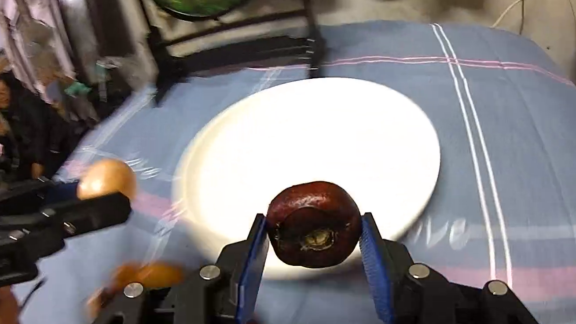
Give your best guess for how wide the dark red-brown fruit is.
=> 3.8 centimetres
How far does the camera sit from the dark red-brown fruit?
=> 10.2 centimetres
